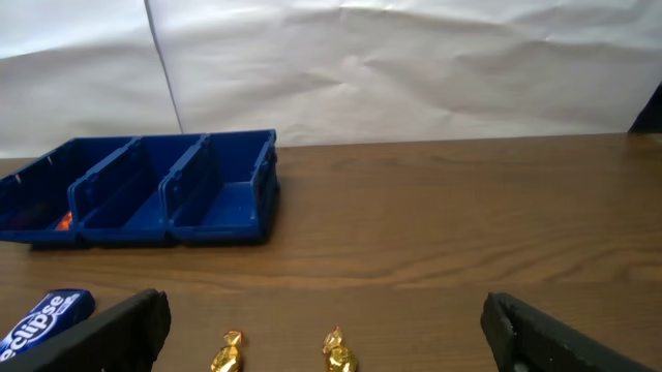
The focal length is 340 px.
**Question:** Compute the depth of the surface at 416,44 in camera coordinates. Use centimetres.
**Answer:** 49.9

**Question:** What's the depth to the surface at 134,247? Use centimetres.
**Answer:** 38.8

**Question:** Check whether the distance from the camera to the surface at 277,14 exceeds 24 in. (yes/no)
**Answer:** No

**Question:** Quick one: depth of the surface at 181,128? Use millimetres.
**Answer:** 576

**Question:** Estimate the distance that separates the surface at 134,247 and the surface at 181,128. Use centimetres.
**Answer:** 25.6

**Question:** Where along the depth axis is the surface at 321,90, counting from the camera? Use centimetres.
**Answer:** 53.3

